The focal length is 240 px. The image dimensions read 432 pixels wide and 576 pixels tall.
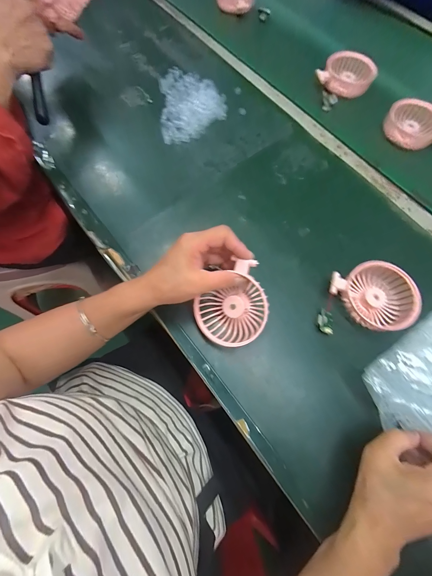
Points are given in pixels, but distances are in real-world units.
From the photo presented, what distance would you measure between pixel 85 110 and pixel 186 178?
0.264 m

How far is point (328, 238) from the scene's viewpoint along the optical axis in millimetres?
372

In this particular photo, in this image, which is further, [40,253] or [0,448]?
[40,253]

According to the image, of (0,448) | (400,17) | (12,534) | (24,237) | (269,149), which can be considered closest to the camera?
(12,534)

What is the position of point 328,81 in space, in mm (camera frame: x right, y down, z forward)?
(219, -402, 475)

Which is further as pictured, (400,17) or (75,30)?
(400,17)

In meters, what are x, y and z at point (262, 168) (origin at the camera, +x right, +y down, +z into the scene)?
(0.079, -0.201, 0.412)

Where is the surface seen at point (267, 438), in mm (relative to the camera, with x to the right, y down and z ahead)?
(61, 178, 290)

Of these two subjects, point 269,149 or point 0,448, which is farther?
point 269,149

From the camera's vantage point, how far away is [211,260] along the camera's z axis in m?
0.303

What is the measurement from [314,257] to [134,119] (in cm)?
41.6

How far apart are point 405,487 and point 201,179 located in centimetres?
44.4

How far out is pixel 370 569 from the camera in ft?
0.723

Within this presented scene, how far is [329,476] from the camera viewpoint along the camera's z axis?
0.275 m

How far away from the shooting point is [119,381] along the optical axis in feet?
1.238

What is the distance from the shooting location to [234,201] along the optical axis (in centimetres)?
39.0

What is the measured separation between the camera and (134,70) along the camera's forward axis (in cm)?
47.2

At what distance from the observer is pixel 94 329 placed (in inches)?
10.93

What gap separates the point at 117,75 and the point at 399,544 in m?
0.780

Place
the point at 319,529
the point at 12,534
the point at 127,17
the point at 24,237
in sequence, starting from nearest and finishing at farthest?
the point at 12,534
the point at 319,529
the point at 24,237
the point at 127,17

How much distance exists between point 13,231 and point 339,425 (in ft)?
2.053

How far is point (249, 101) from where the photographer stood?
1.524 feet

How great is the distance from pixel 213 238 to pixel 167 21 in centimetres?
61.4
